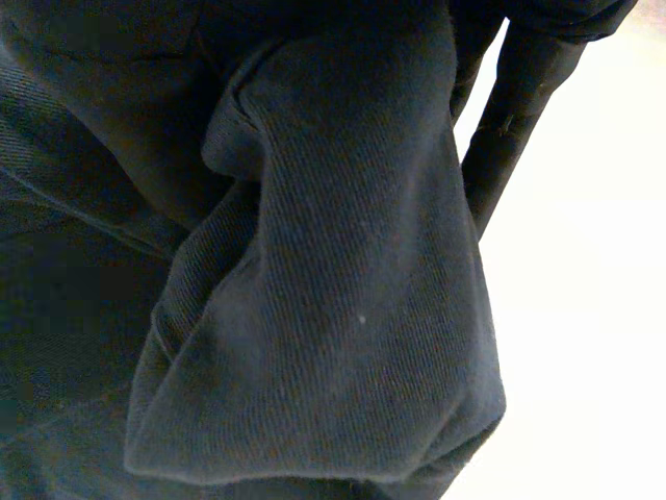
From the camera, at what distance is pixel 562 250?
61.0 centimetres

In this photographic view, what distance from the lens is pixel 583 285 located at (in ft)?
1.933

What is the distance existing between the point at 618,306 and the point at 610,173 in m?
0.246

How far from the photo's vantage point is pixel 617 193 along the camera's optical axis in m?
0.676

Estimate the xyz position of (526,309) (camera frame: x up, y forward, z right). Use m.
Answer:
(-0.086, 0.558, 0.269)

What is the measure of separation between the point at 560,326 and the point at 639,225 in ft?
0.831

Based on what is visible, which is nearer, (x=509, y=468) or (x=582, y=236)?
(x=509, y=468)

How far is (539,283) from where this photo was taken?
0.580 metres

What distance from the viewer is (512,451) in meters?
0.475

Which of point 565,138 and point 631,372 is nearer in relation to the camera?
point 631,372

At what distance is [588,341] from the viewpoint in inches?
21.74

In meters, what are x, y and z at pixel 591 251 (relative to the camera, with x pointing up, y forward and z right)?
(-0.007, 0.617, 0.398)

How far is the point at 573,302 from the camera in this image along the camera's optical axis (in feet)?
1.886

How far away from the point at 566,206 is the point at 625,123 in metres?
0.264

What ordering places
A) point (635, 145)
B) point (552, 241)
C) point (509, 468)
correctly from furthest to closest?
point (635, 145) → point (552, 241) → point (509, 468)

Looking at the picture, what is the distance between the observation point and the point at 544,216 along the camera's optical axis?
0.633 m

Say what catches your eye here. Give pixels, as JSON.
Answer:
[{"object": "navy cloth", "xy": [312, 291]}]

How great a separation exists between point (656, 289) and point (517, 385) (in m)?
0.293
